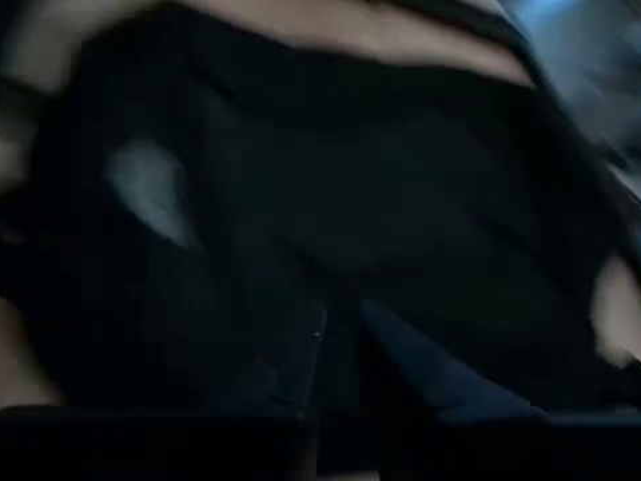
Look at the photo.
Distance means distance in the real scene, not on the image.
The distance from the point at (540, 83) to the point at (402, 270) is 21 inches.
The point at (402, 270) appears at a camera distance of 13 inches.
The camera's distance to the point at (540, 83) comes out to 28 inches.
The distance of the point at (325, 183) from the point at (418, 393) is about 11 inches.
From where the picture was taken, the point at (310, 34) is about 20 inches away.
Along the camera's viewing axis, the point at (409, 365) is 3 inches out.
